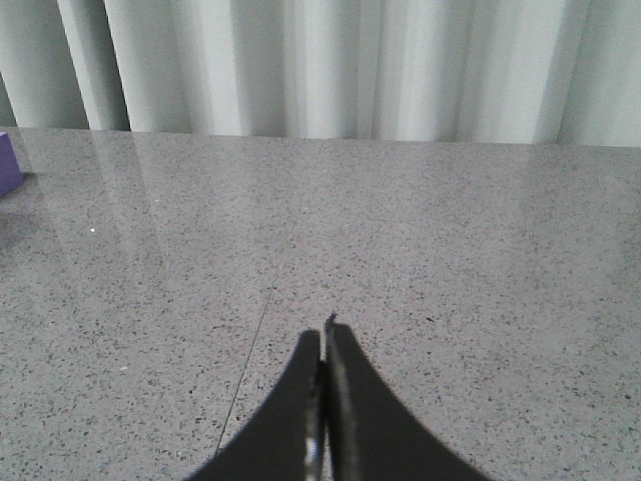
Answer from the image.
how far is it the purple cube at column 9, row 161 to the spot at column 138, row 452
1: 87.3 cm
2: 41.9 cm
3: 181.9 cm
2
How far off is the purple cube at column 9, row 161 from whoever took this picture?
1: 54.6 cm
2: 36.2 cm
1
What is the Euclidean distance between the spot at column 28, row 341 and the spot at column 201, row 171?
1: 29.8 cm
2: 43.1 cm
1
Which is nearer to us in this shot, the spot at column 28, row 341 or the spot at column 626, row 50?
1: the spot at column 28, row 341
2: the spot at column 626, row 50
1
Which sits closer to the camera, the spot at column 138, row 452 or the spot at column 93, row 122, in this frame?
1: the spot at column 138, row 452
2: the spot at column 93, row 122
1
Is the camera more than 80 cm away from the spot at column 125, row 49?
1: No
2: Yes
1
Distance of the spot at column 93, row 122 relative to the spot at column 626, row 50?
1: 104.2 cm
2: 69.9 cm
2
